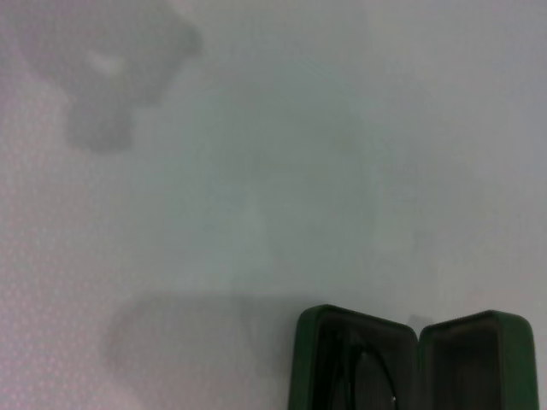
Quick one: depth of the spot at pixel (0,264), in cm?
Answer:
Seen from the camera, the spot at pixel (0,264) lies at a depth of 17.2 cm.
